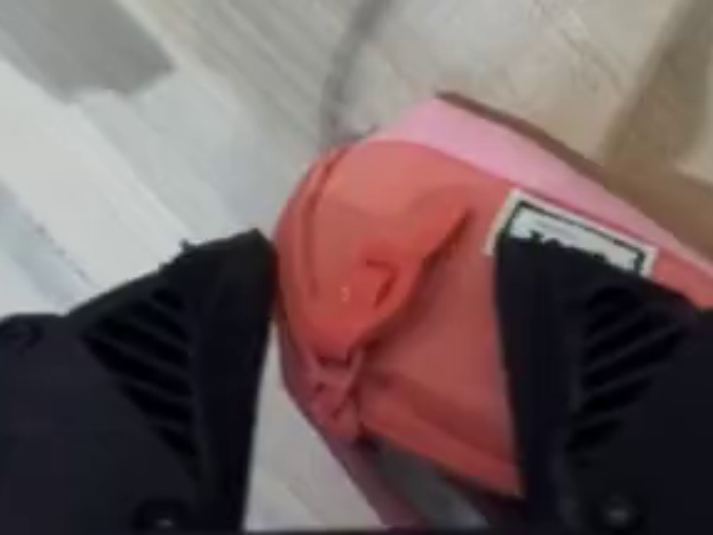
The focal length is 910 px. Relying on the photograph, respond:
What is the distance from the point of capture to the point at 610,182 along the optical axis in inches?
9.52

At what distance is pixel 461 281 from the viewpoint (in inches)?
8.37

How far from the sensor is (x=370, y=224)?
8.68 inches

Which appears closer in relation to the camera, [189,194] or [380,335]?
[380,335]

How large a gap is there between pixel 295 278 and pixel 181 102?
0.313 feet

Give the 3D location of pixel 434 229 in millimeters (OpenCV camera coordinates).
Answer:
(19, -9, 217)

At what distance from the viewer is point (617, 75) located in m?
0.231

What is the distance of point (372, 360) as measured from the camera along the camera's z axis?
20.4 centimetres

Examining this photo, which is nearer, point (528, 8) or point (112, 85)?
point (528, 8)

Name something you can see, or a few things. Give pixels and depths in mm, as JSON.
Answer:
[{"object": "pouch", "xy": [404, 320], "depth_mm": 207}]

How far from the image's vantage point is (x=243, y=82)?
270 millimetres

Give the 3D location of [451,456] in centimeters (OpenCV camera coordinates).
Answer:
(2.1, 4.1, 20.3)

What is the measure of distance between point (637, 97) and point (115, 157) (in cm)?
16.6

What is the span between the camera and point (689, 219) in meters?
0.238

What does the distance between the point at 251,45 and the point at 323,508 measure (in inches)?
6.34

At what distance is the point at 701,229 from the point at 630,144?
0.029 metres

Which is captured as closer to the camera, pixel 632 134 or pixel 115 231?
pixel 632 134

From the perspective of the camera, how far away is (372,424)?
0.204m
